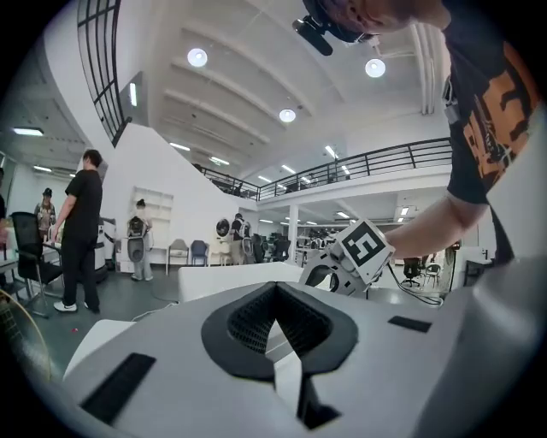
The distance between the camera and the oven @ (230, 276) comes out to 0.38 metres.
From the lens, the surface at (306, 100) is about 3.39 metres away.
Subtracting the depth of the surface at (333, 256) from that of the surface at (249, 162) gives 6.11 metres.
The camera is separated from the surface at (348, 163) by 3.57 metres.
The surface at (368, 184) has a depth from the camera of 2.96 metres.
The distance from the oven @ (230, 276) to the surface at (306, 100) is 5.30 metres.
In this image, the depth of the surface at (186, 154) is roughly 5.01 metres.
